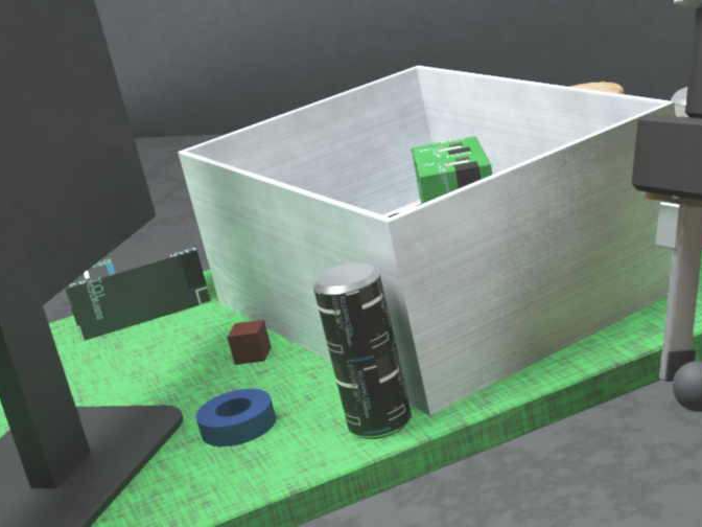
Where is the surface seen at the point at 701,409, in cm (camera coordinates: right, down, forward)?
(22.4, 9.3, 83.8)

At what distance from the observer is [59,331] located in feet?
4.657

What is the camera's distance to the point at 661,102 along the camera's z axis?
3.719 ft

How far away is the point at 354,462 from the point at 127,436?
221 millimetres

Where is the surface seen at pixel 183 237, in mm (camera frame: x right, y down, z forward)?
(-182, -28, 1426)

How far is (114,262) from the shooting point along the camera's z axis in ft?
4.584

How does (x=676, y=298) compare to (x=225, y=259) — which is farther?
(x=225, y=259)

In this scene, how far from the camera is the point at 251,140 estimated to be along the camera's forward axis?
137.0cm

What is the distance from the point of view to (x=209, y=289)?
1.441 m

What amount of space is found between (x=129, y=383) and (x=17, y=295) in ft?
0.795

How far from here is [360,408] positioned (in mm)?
1032

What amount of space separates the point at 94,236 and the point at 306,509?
1.104ft

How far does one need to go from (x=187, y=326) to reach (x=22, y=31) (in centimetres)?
37.7

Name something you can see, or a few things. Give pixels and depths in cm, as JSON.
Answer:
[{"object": "can", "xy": [363, 349], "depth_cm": 101.2}, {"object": "cube", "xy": [249, 342], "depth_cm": 122.6}, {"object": "ball", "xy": [694, 388], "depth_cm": 83.2}]

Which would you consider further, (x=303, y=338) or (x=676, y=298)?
(x=303, y=338)

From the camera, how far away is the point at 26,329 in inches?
40.97

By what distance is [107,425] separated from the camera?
1153mm
